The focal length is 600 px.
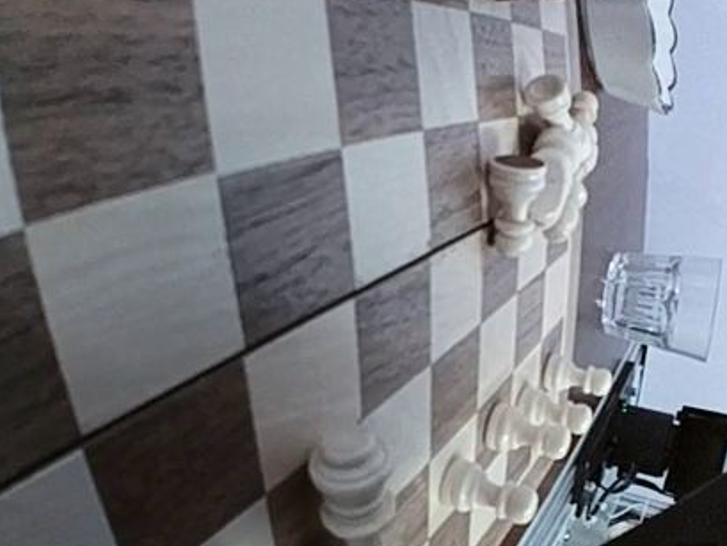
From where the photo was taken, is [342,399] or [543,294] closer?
[342,399]

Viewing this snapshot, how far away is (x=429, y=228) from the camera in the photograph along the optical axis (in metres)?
0.139

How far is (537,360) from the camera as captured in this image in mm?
229

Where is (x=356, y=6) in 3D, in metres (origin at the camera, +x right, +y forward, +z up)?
(-0.001, 0.108, 0.051)

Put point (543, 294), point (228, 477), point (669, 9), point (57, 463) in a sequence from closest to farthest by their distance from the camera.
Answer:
1. point (57, 463)
2. point (228, 477)
3. point (543, 294)
4. point (669, 9)

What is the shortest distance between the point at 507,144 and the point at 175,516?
139mm

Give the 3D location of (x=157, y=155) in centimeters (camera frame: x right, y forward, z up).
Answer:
(-2.7, 7.6, 1.6)

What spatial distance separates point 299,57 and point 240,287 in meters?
0.040

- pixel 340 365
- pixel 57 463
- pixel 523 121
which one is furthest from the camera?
pixel 523 121

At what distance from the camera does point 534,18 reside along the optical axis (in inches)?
7.41

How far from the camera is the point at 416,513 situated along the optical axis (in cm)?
15.6

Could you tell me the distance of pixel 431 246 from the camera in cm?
14.1

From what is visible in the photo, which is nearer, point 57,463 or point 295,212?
point 57,463

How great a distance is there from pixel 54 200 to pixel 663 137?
0.675 metres

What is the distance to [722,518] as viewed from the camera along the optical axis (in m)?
0.092

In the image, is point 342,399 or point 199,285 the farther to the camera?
point 342,399

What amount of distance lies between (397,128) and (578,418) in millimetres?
134

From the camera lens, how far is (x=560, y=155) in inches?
6.96

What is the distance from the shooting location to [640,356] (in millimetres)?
669

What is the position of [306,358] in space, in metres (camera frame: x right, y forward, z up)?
(-0.010, 0.107, -0.015)

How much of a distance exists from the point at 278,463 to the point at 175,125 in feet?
0.201

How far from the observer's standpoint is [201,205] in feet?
0.272

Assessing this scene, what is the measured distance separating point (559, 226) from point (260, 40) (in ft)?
0.424
